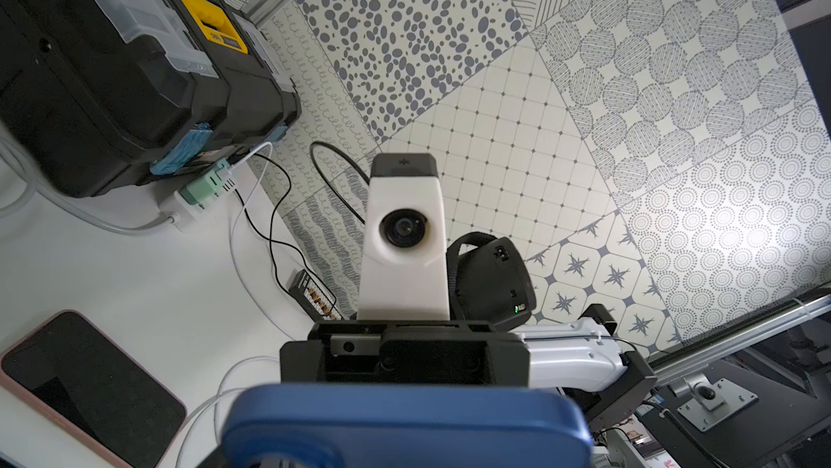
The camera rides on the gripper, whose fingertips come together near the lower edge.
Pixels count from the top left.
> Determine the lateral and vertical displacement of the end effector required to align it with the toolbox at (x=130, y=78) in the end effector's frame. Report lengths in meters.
Left: 0.243 meters / up: 0.078 meters.
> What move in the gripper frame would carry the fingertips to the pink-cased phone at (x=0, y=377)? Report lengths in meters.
Left: 0.294 meters / down: 0.107 meters / forward: 0.136 meters.
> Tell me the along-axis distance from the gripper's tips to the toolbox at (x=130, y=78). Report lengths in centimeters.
Approx. 30.0 centimeters.
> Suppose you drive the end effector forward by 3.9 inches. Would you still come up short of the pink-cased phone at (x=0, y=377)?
Yes.
